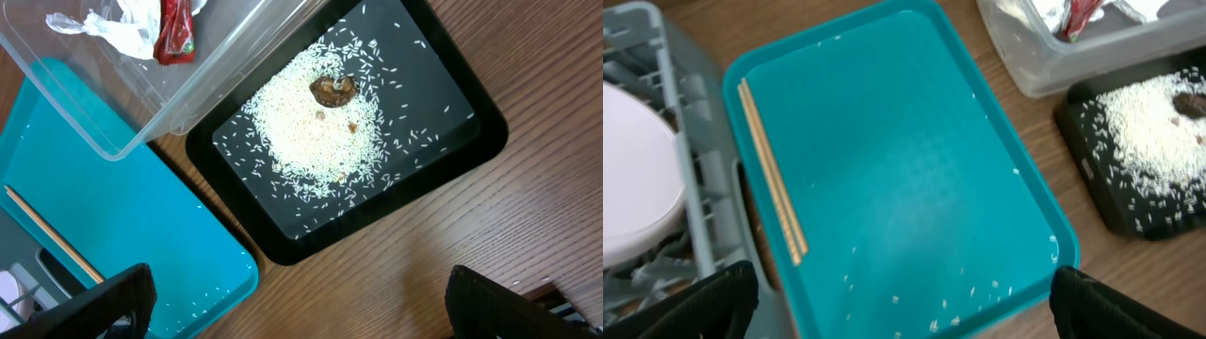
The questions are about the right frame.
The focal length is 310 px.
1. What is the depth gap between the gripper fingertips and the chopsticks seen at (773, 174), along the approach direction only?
Approximately 0.246 m.
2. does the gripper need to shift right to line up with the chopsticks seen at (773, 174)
No.
